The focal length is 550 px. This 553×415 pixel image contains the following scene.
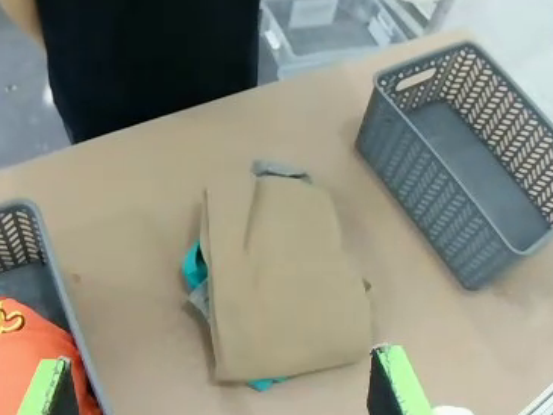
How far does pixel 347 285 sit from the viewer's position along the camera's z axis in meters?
0.596

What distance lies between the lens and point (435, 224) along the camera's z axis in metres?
0.690

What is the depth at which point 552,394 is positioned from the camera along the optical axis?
0.791 meters

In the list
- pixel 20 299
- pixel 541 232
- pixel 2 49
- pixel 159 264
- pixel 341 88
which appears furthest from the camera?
pixel 2 49

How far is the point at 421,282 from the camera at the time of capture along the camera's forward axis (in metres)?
0.687

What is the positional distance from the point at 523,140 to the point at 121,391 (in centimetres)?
63.2

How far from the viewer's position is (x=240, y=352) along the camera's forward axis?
1.765 ft

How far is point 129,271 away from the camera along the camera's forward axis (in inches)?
24.35

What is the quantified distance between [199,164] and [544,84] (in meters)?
1.685

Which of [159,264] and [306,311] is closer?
[306,311]

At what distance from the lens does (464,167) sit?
790 mm

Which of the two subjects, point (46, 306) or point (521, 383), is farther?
point (521, 383)

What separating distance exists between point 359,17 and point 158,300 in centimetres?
198.1

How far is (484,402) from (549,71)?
1.635 metres

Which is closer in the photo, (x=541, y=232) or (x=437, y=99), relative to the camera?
(x=541, y=232)

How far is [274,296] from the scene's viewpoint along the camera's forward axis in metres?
0.563

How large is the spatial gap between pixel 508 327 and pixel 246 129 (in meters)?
0.450

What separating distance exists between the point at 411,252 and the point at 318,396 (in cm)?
22.9

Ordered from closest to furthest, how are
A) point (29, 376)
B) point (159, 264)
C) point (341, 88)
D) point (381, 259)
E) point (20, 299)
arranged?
1. point (29, 376)
2. point (20, 299)
3. point (159, 264)
4. point (381, 259)
5. point (341, 88)

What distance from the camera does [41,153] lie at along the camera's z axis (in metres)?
1.656

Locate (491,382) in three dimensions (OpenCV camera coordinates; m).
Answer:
(0.273, 0.220, 0.633)

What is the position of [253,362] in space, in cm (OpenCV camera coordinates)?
(-2.0, 15.7, 54.2)

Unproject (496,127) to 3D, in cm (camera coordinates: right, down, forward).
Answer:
(33.7, -11.3, 78.9)
